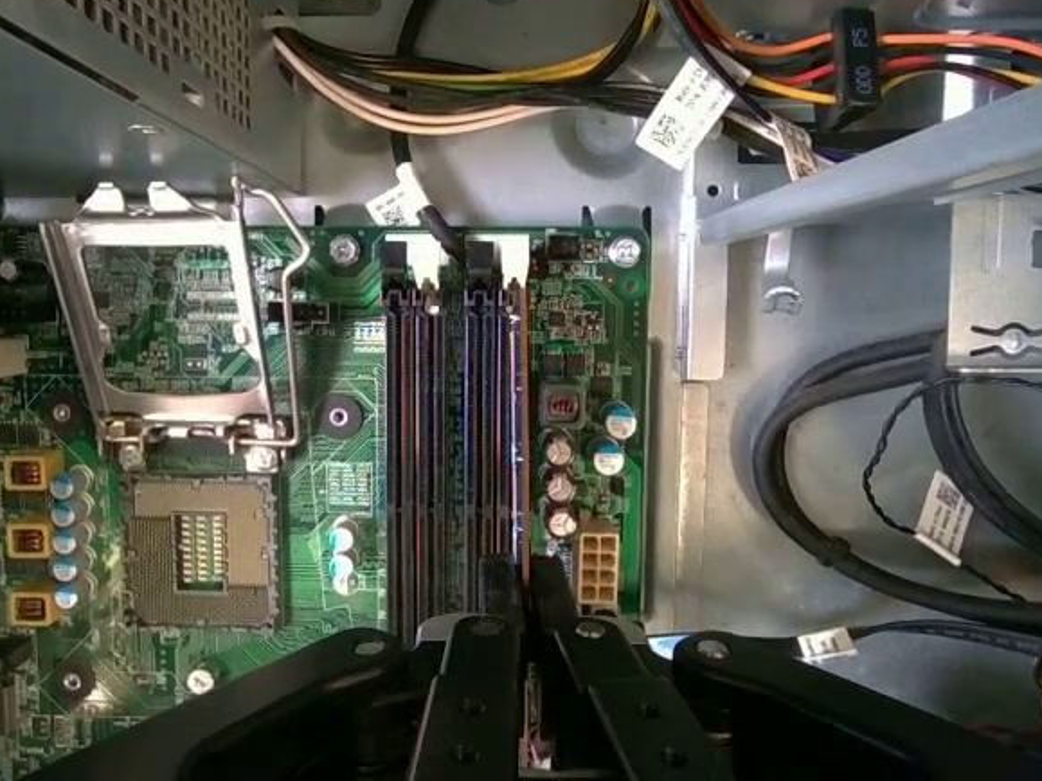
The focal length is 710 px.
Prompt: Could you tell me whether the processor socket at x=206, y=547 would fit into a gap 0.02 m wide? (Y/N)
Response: N.

